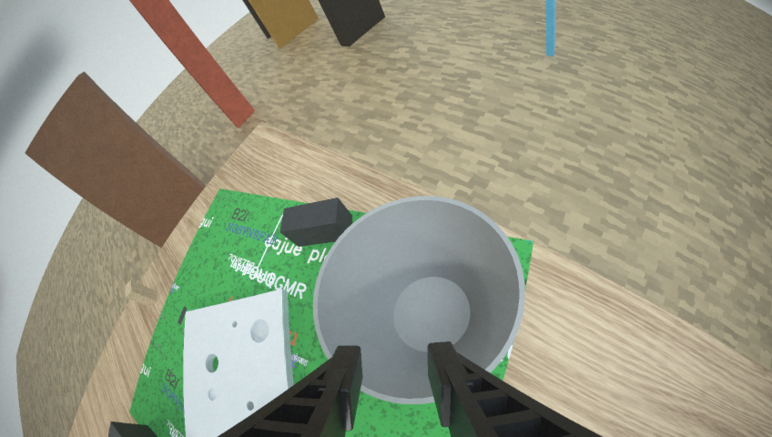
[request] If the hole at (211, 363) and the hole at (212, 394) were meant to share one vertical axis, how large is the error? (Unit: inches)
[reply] 1.5 in
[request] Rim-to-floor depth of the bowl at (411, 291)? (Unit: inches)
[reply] 3.0 in
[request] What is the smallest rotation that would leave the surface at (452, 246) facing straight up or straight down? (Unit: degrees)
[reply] 62°
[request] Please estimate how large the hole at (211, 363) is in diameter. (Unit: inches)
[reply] 0.9 in
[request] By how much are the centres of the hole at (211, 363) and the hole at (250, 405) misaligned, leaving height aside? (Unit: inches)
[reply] 3.1 in
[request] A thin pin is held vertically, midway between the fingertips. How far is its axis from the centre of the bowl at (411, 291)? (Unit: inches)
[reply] 2.2 in
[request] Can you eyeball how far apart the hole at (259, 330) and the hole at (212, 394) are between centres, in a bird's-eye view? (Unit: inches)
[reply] 4.1 in
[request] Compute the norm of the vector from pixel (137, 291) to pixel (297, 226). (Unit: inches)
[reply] 12.1 in
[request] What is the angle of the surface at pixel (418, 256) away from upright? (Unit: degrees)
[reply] 29°
